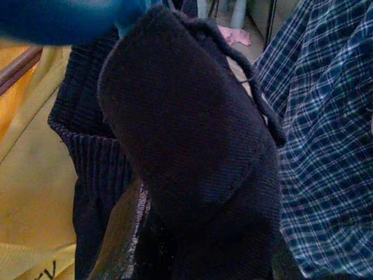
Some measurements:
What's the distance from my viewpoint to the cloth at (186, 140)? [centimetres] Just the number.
5.4
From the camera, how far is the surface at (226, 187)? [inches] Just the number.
2.1
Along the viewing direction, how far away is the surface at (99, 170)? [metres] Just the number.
0.104
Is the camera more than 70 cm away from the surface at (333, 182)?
no
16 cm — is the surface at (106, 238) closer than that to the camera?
yes
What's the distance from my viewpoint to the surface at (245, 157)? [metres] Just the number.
0.056
